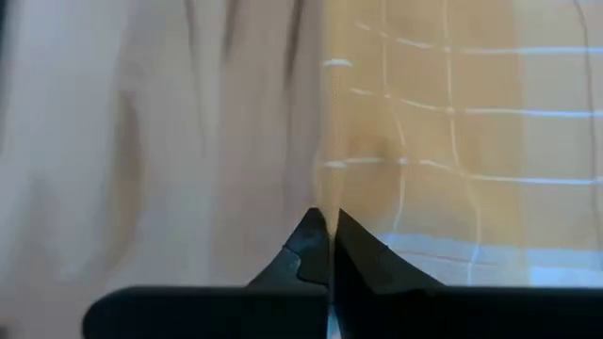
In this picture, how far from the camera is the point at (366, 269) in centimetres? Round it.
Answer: 6cm
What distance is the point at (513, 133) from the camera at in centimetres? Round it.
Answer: 16cm
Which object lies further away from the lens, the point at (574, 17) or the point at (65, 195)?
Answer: The point at (574, 17)
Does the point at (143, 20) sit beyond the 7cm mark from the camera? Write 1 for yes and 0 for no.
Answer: 1
